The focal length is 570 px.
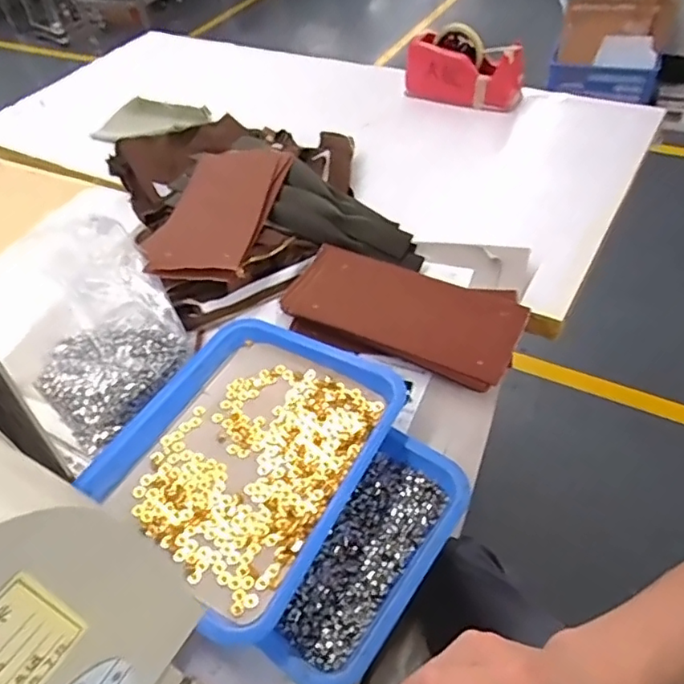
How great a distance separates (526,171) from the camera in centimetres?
108.3

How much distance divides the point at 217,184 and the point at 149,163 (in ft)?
0.63

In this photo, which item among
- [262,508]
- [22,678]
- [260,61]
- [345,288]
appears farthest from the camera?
[260,61]

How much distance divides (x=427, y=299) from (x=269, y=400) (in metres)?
0.22

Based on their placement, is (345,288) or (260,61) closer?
(345,288)

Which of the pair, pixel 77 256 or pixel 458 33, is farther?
pixel 458 33

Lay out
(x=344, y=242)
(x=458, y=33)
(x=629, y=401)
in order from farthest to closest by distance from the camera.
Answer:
1. (x=629, y=401)
2. (x=458, y=33)
3. (x=344, y=242)

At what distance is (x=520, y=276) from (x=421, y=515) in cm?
32.8

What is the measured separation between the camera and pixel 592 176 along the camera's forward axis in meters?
1.06

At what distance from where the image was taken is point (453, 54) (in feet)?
3.02

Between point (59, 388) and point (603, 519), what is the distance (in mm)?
1324

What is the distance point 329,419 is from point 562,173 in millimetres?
780

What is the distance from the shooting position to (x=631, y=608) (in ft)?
1.23

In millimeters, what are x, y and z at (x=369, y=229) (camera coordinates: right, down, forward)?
(35, -143, 721)

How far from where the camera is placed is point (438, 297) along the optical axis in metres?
0.66

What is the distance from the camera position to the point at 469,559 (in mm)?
669

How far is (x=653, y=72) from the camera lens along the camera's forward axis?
203.8 cm

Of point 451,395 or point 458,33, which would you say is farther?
point 458,33

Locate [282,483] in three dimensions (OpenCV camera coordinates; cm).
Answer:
(-5.4, 12.9, 52.0)

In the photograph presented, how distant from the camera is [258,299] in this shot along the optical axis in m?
0.71

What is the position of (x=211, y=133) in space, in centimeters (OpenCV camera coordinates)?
(-21.5, -34.4, 94.1)

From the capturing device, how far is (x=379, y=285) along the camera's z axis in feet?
2.18

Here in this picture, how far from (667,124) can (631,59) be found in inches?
10.29
